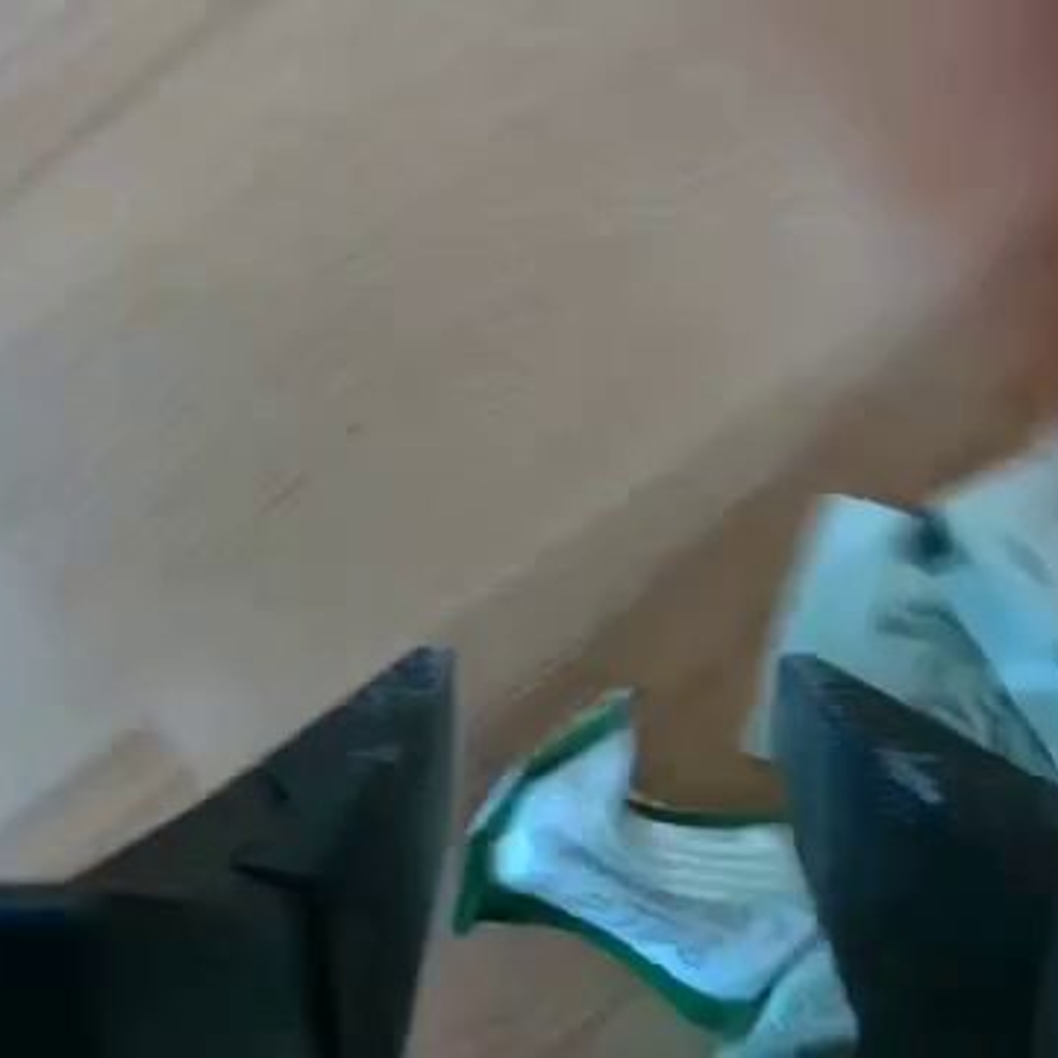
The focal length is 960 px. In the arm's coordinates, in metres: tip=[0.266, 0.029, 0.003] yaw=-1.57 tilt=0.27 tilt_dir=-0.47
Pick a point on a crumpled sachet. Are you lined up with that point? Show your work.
Crumpled sachet: at (606, 880)
Going straight down, the gripper lands at: (613, 682)
Offset right in the image: about -0.002 m
Offset up in the image: about -0.022 m
Image right, in the arm's axes = (cos(yaw), sin(yaw)) = (cos(-1.57), sin(-1.57)) = (0.001, -1.000)
Image up, in the arm's axes = (-sin(yaw), cos(yaw)) = (1.000, 0.001)
Move = offset right * image right + offset up * image up = -0.002 * (0.001, -1.000) + (-0.022) * (1.000, 0.001) = (-0.022, 0.002) m
New position = tip + move = (0.266, 0.029) + (-0.022, 0.002) = (0.244, 0.031) m
Distance to move = sqrt((-0.022)^2 + 0.002^2) = 0.022 m
Lined up (within 0.02 m)? 0.022 >= 0.02, so no
